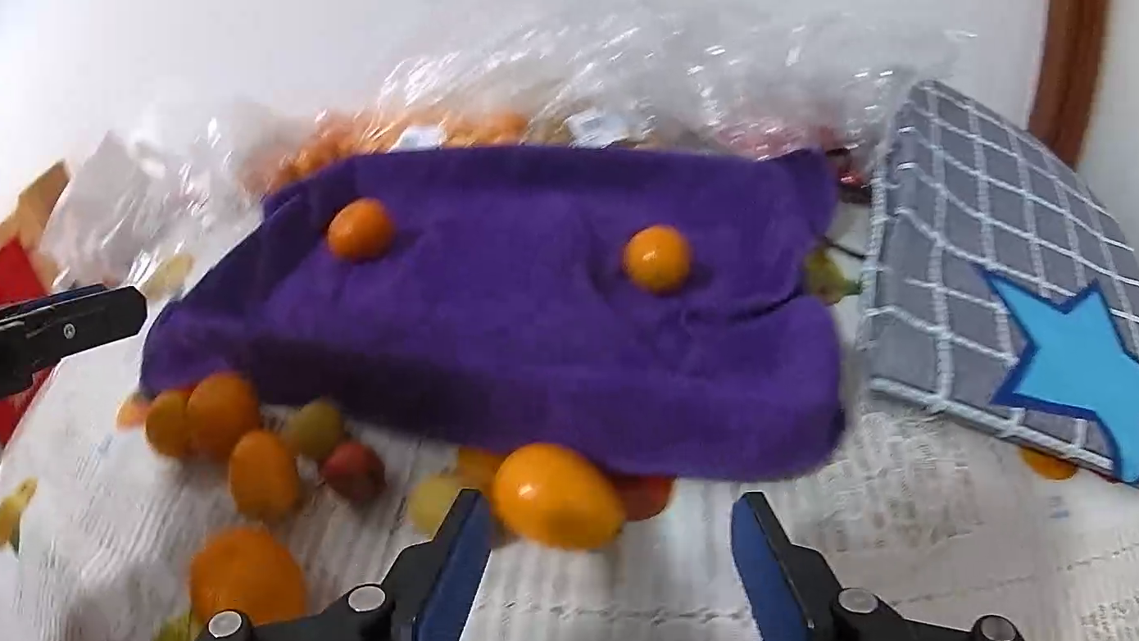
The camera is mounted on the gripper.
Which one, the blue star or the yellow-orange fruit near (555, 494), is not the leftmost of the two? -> The blue star.
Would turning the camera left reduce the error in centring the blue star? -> No.
